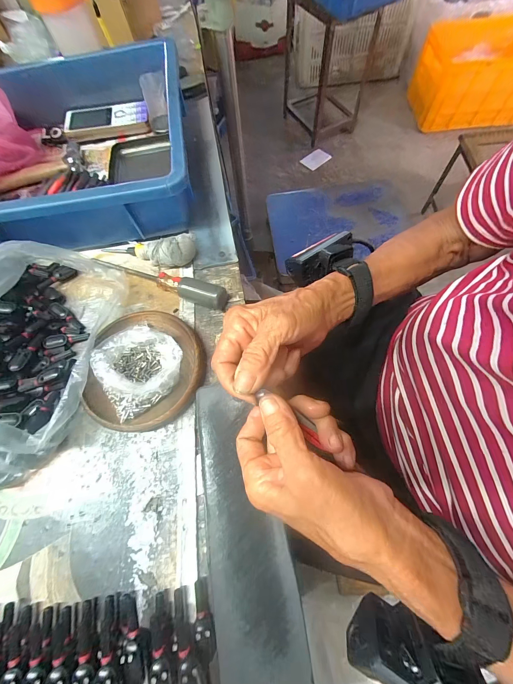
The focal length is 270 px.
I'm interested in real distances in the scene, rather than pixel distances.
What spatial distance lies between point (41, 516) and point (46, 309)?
197mm

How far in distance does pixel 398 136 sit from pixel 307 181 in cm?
47.2

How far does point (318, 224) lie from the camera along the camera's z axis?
1022 millimetres

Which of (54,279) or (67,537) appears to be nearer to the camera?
(67,537)

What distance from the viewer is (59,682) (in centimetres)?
16.6

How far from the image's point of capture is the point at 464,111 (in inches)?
48.77

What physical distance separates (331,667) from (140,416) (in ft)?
1.152

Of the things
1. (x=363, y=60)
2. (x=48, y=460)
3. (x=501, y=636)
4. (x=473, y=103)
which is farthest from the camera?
(x=363, y=60)

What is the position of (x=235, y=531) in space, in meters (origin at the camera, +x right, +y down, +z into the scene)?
(-0.016, 0.142, 0.203)

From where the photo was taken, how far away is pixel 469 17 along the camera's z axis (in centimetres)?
122.8

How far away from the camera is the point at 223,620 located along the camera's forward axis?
0.183m

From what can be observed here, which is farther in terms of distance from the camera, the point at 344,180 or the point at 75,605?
the point at 344,180

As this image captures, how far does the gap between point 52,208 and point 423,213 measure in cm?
128.4

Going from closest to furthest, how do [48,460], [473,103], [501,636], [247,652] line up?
[501,636] → [247,652] → [48,460] → [473,103]

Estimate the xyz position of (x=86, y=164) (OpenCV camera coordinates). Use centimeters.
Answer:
(-24.1, -25.1, 38.4)

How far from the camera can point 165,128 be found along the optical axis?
1.241ft

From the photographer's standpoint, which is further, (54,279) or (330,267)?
(54,279)

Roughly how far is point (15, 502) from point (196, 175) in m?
0.398

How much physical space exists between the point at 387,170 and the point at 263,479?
1.495 metres

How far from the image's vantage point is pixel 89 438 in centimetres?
25.0

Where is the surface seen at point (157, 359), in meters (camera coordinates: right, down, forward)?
(-0.097, 0.017, 0.265)

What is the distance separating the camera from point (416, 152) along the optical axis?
1.251 meters

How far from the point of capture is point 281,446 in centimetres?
15.8
